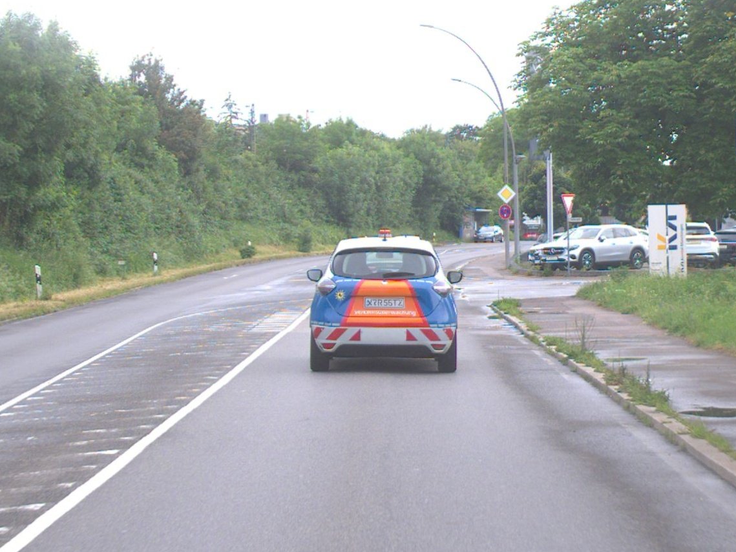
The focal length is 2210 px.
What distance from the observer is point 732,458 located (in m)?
15.0

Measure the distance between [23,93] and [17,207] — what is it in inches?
139

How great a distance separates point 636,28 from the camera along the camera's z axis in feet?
186

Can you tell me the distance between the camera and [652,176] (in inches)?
2308

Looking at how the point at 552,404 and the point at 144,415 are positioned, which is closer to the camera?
the point at 144,415

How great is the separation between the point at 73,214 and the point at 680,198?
81.9 ft

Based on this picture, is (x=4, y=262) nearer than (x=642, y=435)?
No

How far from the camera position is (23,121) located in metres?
69.7

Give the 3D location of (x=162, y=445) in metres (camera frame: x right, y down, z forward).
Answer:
(-1.55, 1.27, 16.74)

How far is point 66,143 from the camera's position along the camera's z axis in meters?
71.2

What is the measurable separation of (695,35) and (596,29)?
254cm

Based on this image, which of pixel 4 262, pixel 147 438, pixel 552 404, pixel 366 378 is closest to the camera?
pixel 147 438

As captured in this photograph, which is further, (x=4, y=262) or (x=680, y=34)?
(x=4, y=262)

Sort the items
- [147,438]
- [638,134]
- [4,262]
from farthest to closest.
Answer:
1. [4,262]
2. [638,134]
3. [147,438]

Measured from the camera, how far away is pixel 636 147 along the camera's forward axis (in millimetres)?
54475

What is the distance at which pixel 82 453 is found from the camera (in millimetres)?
16057

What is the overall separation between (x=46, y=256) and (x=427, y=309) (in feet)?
144

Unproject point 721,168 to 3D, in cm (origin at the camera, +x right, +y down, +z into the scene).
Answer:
(866, -262, 5407)

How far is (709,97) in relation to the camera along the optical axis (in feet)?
178

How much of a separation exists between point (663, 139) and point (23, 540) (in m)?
44.1

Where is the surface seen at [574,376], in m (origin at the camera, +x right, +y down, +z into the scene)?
(2.35, 1.13, 25.13)

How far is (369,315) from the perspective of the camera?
24.6 metres

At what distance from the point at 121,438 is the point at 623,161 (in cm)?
3832
